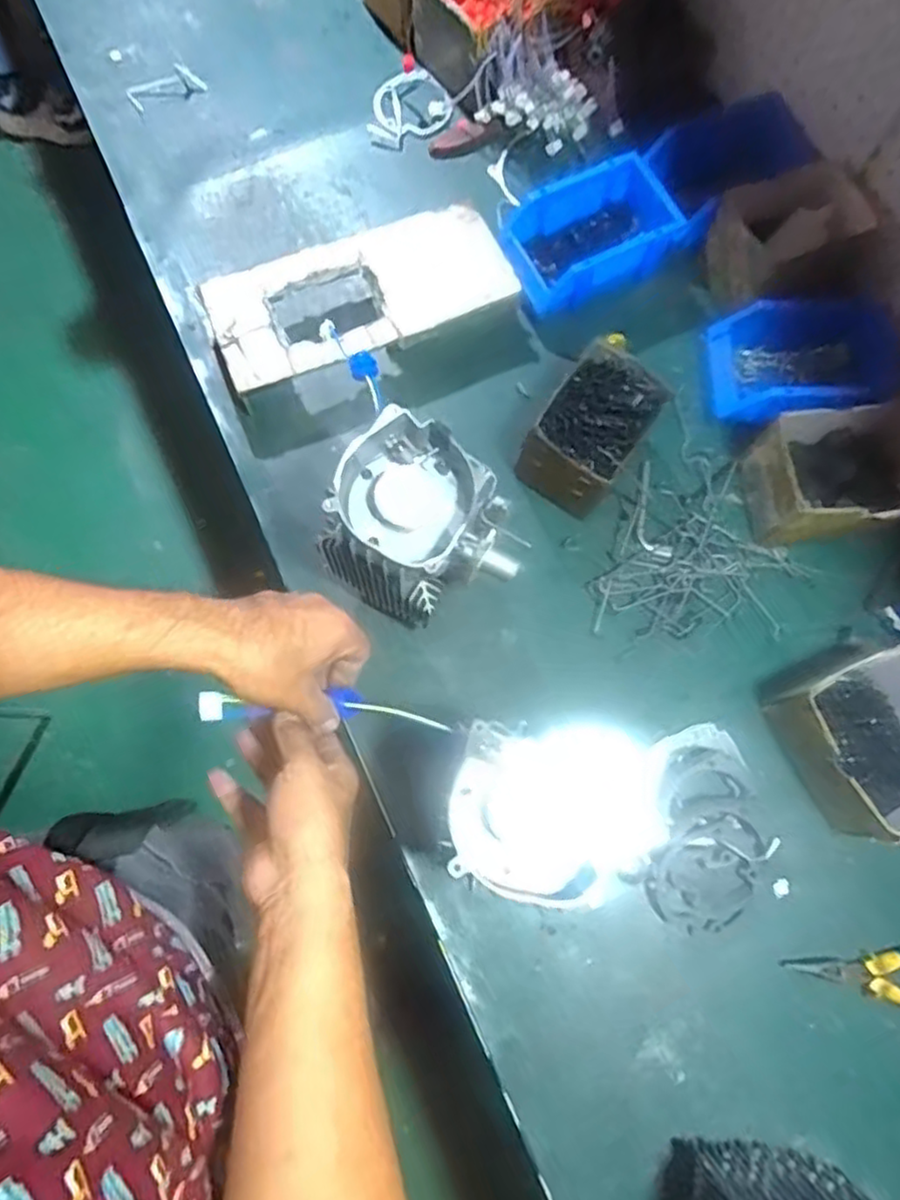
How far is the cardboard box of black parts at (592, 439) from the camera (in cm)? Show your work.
Endpoints: (636, 360), (543, 498)
True span: about 17.5 cm
Span in the image = sqrt((636 - 543)^2 + (498 - 360)^2) = 166 px
Focal length: about 700 px
Depth = focal length * true span / span in the image = 700 * 17.5 / 166 = 73.8 cm
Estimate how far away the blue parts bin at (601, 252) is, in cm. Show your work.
Endpoints: (513, 268), (672, 198)
True span: about 20.2 cm
Span in the image = sqrt((672 - 513)^2 + (268 - 198)^2) = 174 px
Depth = focal length * true span / span in the image = 700 * 20.2 / 174 = 81.3 cm
